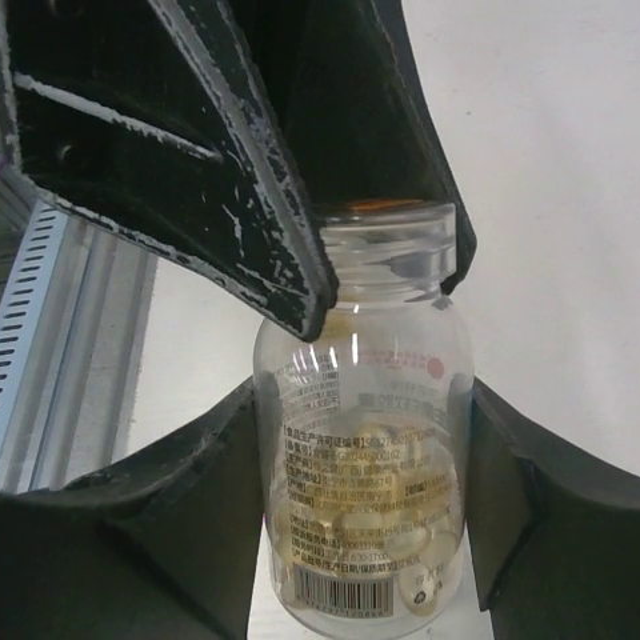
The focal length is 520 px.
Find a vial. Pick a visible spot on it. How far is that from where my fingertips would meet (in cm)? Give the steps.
Where the fingertips would meet: pixel (366, 385), depth ~ 14.9 cm
Vial: pixel (364, 407), depth ~ 10.6 cm
Ahead = object depth - fingertip depth = 10.6 - 14.9 = -4.3 cm
Right of the fingertips ~ 0.0 cm
Down from the fingertips ~ -0.1 cm
Distance = sqrt(ahead**2 + right**2 + down**2) = sqrt((-4.3)**2 + 0.0**2 + (-0.1)**2) = 4.3 cm
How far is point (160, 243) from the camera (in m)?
0.10
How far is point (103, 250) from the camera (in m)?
0.43
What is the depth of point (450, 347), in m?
0.11
